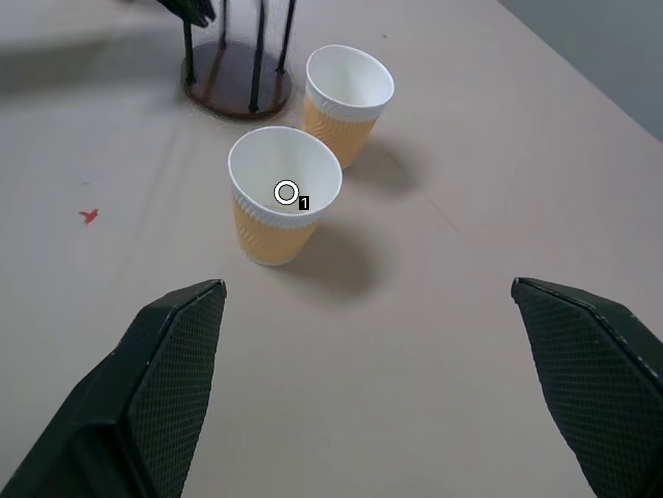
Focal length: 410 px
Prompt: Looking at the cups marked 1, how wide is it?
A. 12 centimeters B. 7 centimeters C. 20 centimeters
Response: B

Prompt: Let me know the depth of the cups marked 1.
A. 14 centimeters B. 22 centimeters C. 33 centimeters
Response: C

